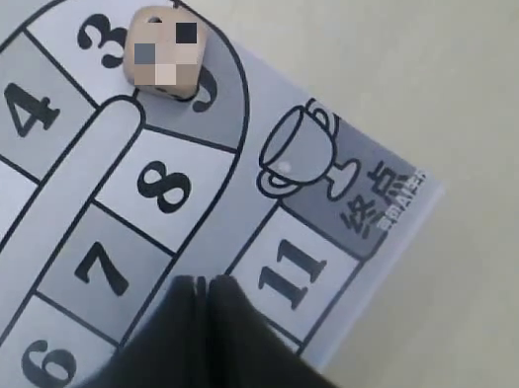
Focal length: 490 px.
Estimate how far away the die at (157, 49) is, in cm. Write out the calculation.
True size ≈ 3.0 cm
Edge pixels: (124, 43), (202, 57)
Size in pixels = sqrt((202 - 124)^2 + (57 - 43)^2) = 79 px
Distance from the camera = focal length * true size / size in pixels = 490 * 3.0 / 79 = 18.6 cm
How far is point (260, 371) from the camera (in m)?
0.07
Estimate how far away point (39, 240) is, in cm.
20.9
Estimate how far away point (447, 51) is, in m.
0.22
